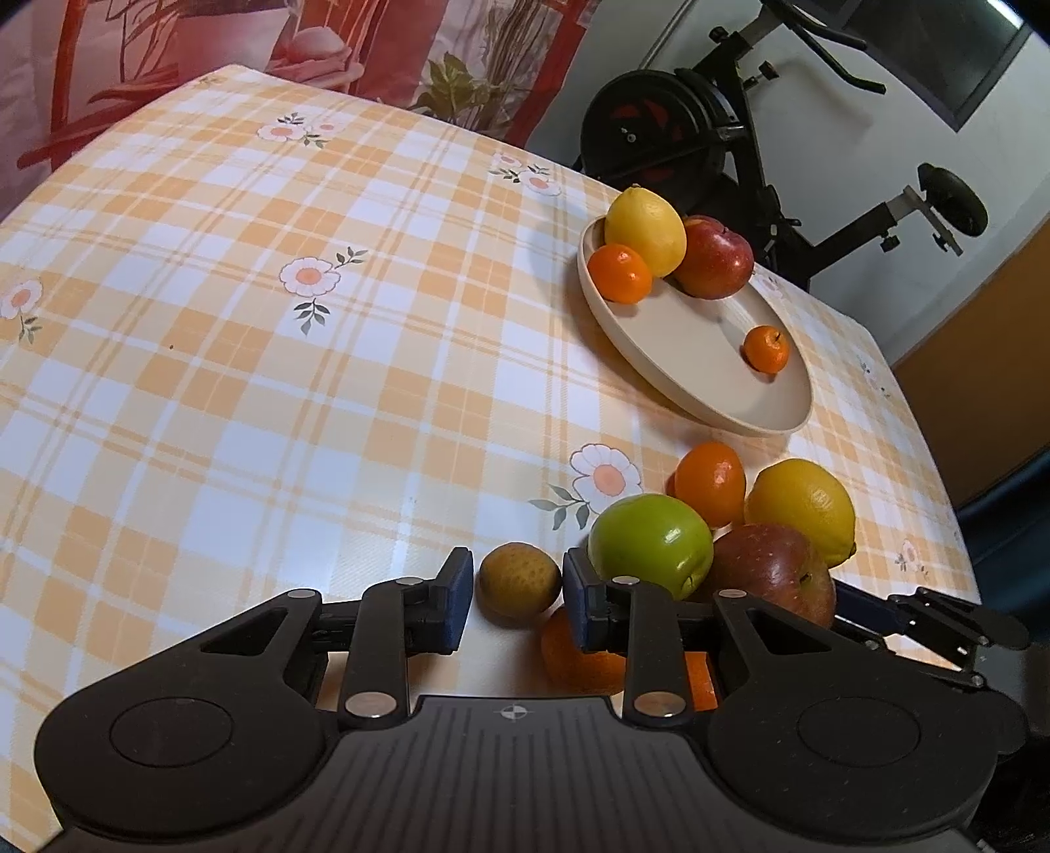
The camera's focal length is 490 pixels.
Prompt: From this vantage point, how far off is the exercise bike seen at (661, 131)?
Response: 1097 millimetres.

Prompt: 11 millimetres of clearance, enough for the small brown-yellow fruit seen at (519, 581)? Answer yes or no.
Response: No.

